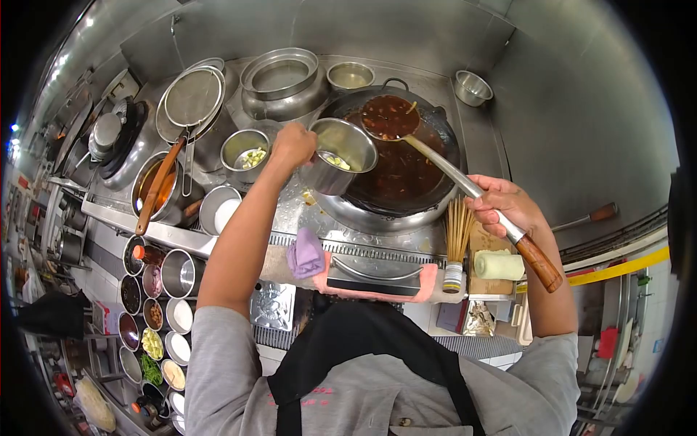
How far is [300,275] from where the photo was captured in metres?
0.57

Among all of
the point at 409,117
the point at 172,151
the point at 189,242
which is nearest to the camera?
the point at 409,117

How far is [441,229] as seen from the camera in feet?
2.28

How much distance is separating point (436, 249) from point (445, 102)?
671mm

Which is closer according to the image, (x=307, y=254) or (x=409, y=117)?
(x=409, y=117)

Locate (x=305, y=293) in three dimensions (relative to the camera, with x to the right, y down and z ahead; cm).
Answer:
(-22.6, 40.9, 124.0)

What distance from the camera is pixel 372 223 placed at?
0.70 m

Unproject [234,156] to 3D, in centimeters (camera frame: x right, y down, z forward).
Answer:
(-37.2, -22.5, 66.5)

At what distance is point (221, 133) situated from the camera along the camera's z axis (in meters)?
0.63

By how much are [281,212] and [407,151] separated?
431mm

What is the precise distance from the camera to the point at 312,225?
0.69m

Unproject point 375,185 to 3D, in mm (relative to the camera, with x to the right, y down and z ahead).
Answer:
(86, -104, 601)

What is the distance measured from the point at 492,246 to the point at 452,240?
16.9cm

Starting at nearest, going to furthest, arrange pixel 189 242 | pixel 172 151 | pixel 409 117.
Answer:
pixel 409 117, pixel 172 151, pixel 189 242

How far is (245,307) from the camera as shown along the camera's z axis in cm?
29.0

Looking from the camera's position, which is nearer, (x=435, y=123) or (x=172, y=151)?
(x=172, y=151)

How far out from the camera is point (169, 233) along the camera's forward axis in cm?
60.2

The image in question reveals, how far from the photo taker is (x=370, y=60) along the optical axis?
0.89 m

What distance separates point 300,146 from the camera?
34.5cm

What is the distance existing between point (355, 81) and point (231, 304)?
931mm

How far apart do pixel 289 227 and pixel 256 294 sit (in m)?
0.49

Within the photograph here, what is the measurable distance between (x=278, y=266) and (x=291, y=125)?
0.38 meters
